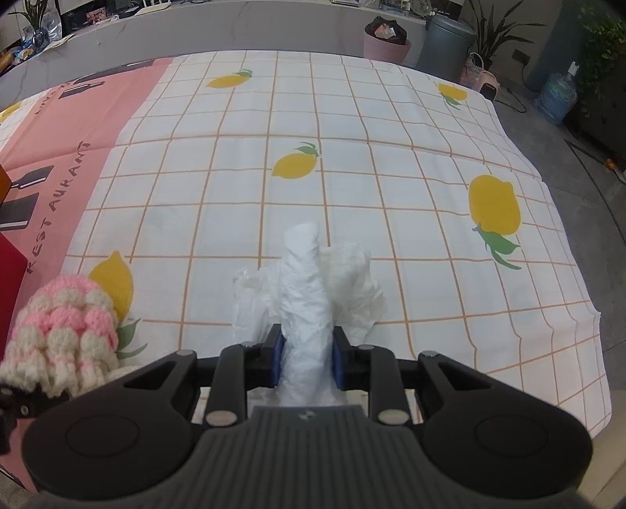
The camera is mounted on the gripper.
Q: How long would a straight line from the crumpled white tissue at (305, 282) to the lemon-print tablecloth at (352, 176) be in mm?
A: 147 mm
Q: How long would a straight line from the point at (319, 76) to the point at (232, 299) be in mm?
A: 312 mm
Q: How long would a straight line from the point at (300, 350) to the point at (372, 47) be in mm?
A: 1276 mm
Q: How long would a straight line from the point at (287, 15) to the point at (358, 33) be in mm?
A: 364 mm
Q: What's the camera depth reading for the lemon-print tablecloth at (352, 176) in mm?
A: 240 mm
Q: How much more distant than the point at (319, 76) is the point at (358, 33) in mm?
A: 798 mm
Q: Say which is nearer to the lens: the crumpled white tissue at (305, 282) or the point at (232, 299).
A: The crumpled white tissue at (305, 282)
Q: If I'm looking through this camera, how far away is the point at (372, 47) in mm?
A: 951 mm
